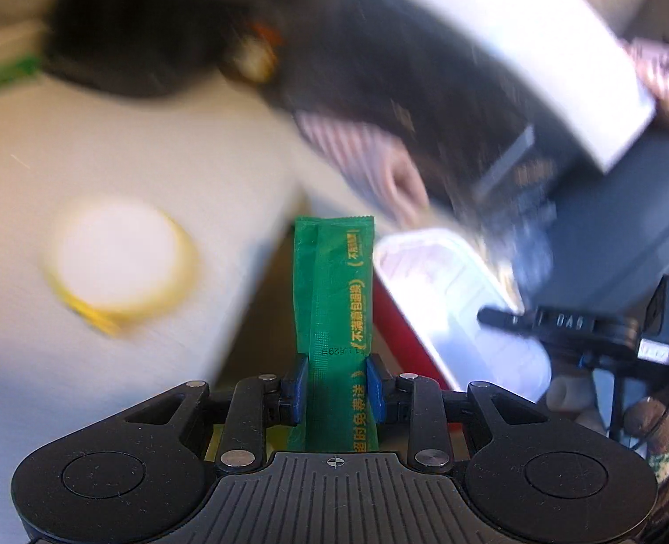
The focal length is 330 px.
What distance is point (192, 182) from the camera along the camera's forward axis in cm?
30.0

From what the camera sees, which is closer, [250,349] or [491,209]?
[250,349]

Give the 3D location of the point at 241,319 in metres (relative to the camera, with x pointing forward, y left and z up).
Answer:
(0.234, 0.068, -0.034)

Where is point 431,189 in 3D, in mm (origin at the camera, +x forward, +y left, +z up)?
(550, -169, 145)

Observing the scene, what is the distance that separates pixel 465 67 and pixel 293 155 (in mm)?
280

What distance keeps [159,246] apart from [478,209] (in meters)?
0.513

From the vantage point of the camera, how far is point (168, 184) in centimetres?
28.0

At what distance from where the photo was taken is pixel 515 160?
46.5cm

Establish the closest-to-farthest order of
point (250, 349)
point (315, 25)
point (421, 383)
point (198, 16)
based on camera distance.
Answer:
point (421, 383)
point (250, 349)
point (198, 16)
point (315, 25)

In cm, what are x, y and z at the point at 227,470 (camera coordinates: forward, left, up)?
(5.5, 2.2, -4.0)

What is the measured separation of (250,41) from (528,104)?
0.462 metres

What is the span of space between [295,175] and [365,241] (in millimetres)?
270

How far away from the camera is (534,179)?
0.486 m

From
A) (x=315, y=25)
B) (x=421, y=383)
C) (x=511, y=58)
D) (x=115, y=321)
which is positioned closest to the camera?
(x=421, y=383)

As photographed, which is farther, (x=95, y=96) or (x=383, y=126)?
(x=383, y=126)

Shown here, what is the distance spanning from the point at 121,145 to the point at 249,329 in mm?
245

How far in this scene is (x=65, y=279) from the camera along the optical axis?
6.82 inches

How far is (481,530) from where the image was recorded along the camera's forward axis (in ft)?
0.125

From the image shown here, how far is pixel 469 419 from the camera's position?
0.271ft

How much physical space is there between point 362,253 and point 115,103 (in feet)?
1.303

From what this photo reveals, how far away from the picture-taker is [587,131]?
15.17 inches

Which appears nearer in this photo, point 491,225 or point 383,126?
point 383,126

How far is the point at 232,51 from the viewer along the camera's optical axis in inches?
16.57
